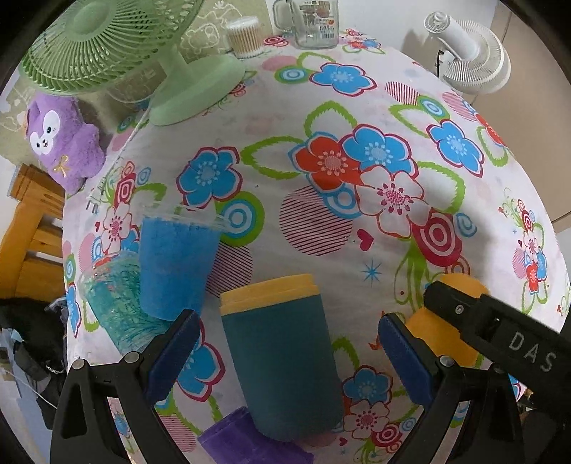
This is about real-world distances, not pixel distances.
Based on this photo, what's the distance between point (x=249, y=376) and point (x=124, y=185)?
286 millimeters.
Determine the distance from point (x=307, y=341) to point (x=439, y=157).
222 millimeters.
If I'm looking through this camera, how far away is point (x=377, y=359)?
149 millimeters.
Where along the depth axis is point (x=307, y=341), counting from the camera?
117 millimeters.
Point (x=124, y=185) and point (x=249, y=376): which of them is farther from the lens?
Point (x=124, y=185).
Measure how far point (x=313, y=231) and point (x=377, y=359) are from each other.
119 millimeters.
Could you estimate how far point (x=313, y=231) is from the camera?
180 millimeters.
